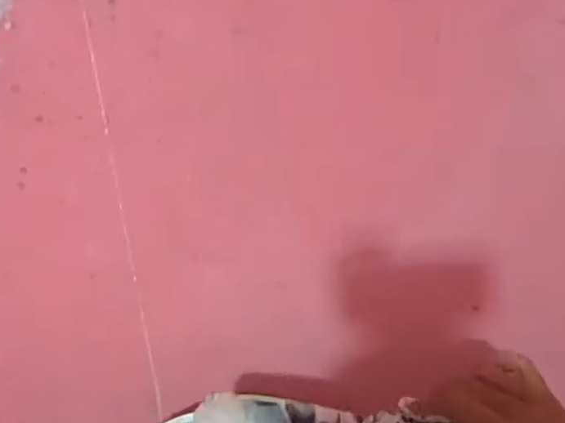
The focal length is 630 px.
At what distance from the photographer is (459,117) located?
482 millimetres

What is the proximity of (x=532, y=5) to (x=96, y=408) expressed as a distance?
1.609 feet

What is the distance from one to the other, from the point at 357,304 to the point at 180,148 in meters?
0.198

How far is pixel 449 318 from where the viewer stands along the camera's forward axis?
0.545 metres

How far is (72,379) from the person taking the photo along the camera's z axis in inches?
21.66

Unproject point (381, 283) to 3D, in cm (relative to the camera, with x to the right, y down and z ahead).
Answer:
(8.2, 6.1, 52.3)

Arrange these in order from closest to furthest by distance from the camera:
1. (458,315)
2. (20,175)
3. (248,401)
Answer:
(248,401) → (20,175) → (458,315)

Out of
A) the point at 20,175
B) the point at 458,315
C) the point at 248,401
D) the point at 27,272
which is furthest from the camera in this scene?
the point at 458,315

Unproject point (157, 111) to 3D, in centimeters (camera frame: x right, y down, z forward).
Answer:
(-8.9, -7.0, 44.0)

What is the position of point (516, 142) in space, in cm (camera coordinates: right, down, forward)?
(17.8, -5.2, 49.1)

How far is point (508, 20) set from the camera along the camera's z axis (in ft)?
1.492

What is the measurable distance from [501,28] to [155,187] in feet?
0.897

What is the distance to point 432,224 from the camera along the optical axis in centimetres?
51.0

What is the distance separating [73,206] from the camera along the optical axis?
462 mm

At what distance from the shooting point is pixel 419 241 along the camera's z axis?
514 millimetres

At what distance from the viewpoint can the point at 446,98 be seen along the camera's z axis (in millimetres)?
474

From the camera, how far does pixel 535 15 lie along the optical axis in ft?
1.491

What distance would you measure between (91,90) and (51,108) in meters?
0.032

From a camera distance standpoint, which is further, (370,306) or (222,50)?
(370,306)

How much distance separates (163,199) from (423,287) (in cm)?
23.0

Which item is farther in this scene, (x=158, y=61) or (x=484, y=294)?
(x=484, y=294)

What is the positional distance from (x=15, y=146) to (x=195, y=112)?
0.426ft

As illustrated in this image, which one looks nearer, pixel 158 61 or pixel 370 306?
pixel 158 61
